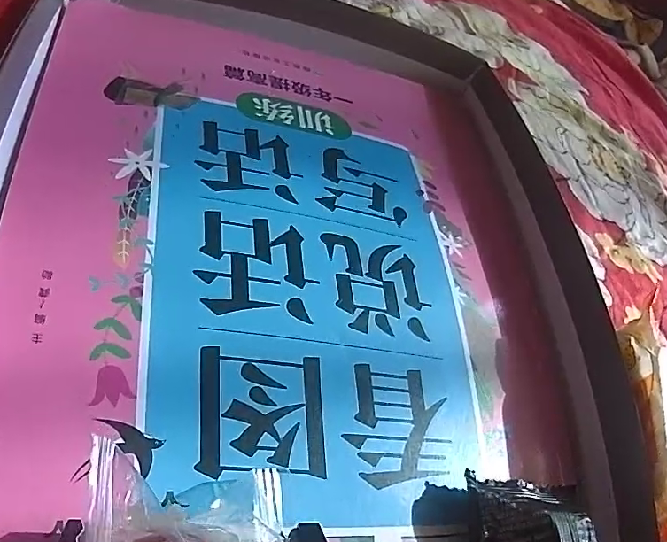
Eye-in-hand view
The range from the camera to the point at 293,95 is 0.239 m.
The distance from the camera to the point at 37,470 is 0.111 m.
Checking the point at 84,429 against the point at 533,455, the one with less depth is the point at 84,429.
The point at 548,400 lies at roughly 0.202 m from the camera.
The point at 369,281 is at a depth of 0.191 m.
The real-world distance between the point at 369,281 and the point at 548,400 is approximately 0.087 m.
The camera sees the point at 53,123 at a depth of 0.174 m.
